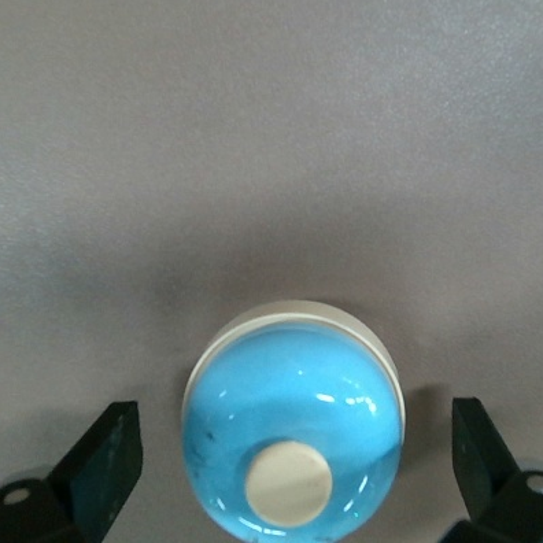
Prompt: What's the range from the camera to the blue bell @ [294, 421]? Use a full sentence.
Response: The z-distance from the camera to the blue bell @ [294, 421] is 11.8 cm.

